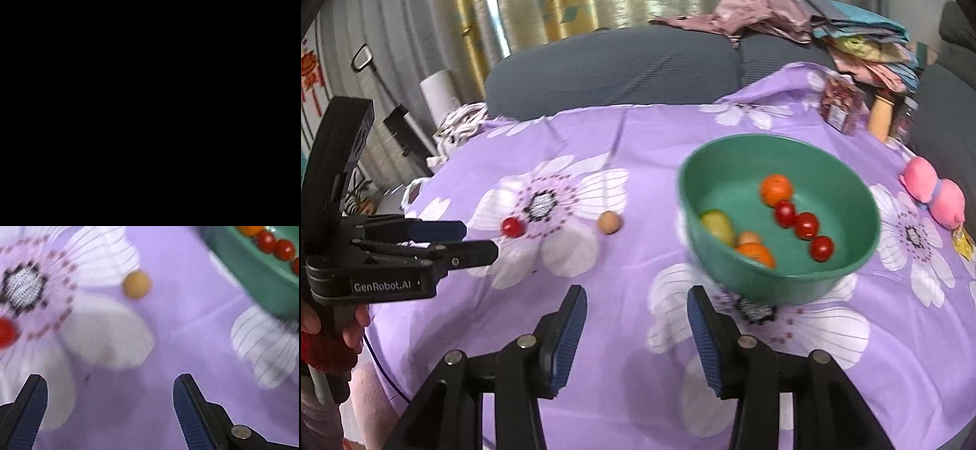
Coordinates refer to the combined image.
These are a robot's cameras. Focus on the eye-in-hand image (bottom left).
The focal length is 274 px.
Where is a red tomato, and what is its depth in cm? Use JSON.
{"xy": [0, 332], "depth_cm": 20.8}
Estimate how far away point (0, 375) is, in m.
0.200
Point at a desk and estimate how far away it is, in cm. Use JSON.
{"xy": [159, 448], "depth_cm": 18.0}
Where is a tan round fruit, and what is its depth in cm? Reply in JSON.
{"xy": [137, 284], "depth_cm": 24.8}
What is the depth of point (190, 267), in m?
0.262
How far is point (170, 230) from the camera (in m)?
0.282
